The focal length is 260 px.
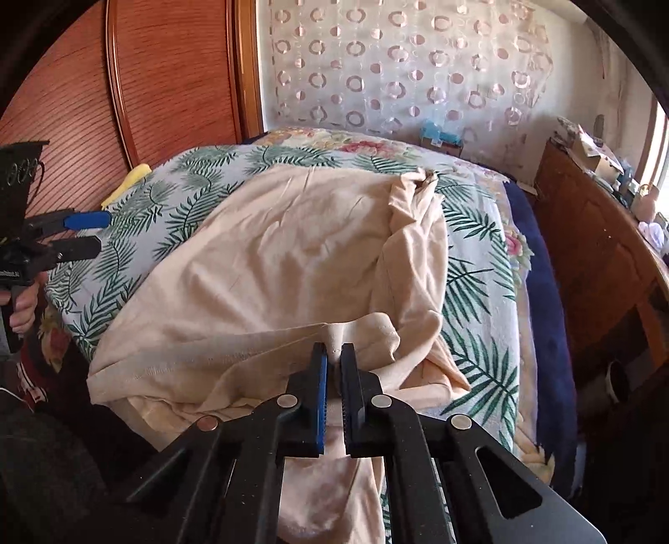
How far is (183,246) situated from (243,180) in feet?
0.57

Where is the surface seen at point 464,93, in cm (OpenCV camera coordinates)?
(93.2, -137.1, 128.9)

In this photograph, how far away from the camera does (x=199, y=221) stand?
0.955ft

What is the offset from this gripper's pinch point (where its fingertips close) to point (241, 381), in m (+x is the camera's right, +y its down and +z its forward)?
(-0.055, 0.019, 0.010)

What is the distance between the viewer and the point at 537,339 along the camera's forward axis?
486 millimetres

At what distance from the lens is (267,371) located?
0.453ft

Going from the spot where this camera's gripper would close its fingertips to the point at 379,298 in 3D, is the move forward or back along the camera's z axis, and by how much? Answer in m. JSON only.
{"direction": "forward", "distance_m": 0.053}

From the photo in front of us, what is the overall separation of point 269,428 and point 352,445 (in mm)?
25

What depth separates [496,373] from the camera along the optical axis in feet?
0.55

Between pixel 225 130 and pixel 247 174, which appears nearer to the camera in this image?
pixel 247 174

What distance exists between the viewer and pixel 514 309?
205mm

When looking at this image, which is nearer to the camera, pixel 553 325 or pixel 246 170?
pixel 246 170

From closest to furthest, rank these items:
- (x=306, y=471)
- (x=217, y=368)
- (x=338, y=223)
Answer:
(x=306, y=471) < (x=217, y=368) < (x=338, y=223)

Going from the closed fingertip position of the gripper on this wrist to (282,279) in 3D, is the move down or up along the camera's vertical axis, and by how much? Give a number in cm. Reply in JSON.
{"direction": "up", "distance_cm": 4.3}

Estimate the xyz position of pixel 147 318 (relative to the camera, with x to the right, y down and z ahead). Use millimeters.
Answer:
(-158, 26, 181)

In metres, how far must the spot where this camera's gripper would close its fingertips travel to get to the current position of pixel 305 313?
0.07

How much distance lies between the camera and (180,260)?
0.23 meters

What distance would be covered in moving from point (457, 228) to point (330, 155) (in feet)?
0.87

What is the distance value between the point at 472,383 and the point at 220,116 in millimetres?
1433

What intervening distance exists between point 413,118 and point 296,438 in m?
2.10

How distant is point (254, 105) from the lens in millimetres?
1747

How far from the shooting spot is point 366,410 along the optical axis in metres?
0.08

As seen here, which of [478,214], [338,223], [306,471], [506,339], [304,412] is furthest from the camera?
[478,214]

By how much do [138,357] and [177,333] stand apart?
3.8cm

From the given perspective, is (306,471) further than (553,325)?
No

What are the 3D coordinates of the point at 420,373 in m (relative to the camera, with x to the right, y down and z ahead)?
(0.054, 0.053, 0.148)

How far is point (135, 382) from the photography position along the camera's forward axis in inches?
5.37
